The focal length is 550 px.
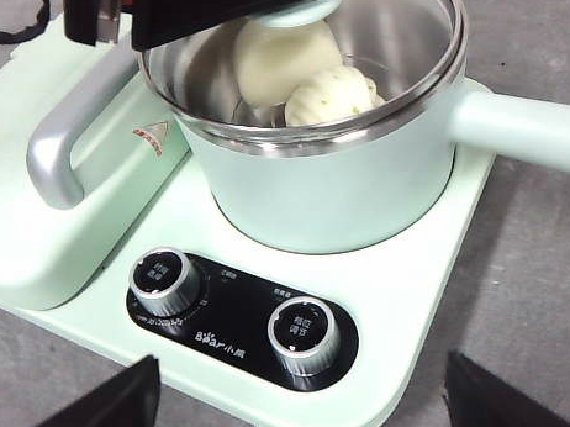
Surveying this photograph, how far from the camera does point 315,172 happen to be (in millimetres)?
255

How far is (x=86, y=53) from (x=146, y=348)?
23.1 cm

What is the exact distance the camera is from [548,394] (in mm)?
292

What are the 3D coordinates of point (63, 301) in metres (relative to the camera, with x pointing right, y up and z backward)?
(-0.125, -0.050, -0.316)

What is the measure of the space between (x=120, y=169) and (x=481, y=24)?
0.344 meters

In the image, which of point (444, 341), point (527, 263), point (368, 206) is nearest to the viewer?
point (368, 206)

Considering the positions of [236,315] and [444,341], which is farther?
[444,341]

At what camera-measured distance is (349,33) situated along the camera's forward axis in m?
0.334

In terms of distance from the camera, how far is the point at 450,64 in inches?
10.03

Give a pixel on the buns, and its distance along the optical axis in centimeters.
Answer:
[302, 74], 32.0 centimeters

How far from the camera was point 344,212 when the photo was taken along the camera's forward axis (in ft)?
0.920

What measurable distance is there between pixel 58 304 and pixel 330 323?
0.160m

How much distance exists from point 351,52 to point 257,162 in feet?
0.391

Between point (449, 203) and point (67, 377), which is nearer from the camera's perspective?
point (449, 203)

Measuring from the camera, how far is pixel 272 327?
0.868 feet

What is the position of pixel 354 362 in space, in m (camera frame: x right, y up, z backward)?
(0.034, -0.072, -0.266)

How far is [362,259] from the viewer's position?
0.990 ft

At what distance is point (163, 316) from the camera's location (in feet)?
0.985
